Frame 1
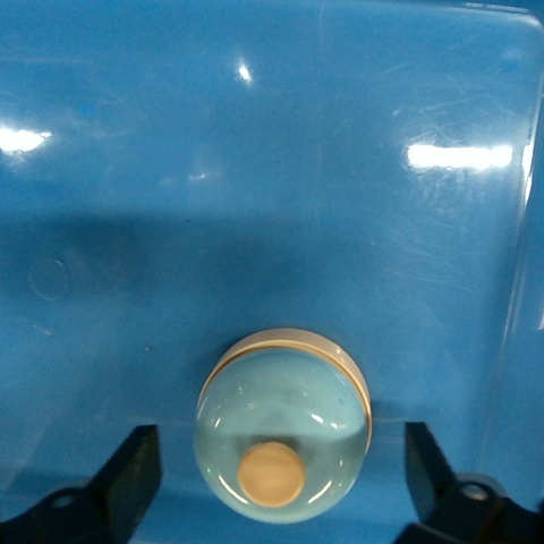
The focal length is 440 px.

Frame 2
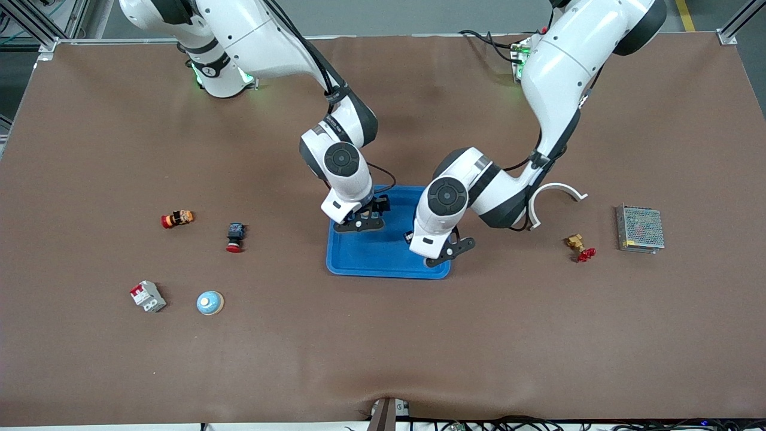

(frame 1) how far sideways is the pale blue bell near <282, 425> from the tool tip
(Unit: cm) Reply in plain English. The lateral move that lines the hand up with the pale blue bell near <282, 425> is 0.2 centimeters to the right.
